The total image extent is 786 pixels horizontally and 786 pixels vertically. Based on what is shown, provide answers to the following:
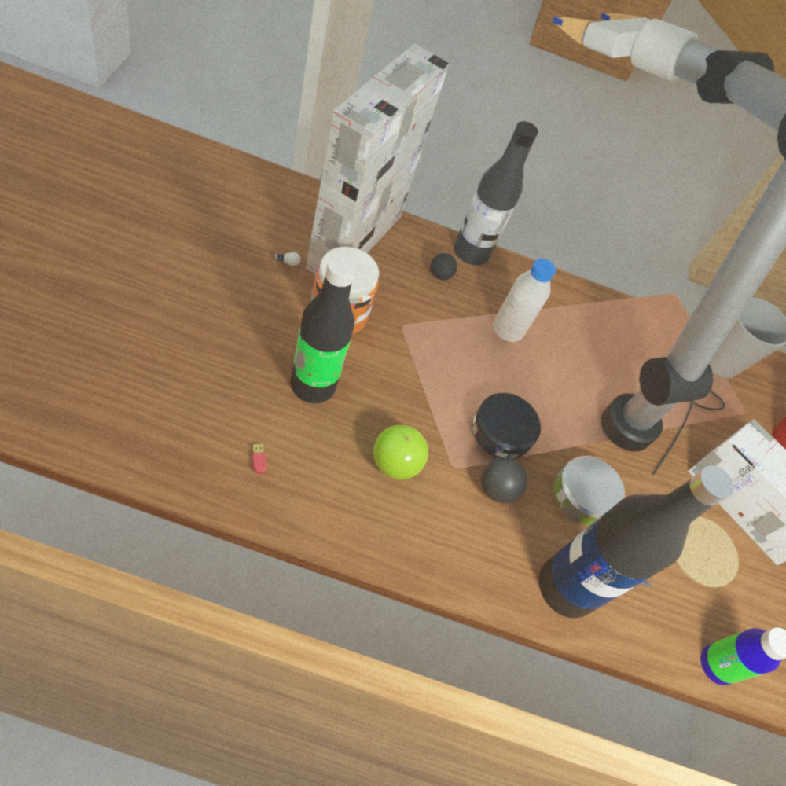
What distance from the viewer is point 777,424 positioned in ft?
3.465

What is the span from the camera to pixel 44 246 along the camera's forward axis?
37.36 inches

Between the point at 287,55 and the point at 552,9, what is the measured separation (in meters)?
1.172

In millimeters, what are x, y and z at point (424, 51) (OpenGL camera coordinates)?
(40, 428, -902)

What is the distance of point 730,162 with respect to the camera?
3091 millimetres

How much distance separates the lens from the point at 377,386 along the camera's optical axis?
0.950m

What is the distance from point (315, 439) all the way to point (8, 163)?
0.596 metres

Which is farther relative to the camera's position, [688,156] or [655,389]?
[688,156]

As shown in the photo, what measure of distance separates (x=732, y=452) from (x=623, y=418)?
0.456ft

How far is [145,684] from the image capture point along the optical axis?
2.214ft

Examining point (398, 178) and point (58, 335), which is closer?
point (58, 335)

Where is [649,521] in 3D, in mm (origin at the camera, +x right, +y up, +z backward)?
(238, -119, -668)

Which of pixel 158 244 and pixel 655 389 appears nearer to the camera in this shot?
pixel 655 389

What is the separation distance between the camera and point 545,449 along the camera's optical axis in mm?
955

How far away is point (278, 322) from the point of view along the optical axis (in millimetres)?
968

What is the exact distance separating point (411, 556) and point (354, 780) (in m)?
0.261

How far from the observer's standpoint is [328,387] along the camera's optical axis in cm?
89.0

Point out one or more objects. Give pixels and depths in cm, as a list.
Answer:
- ball (443,266): 104.2 cm
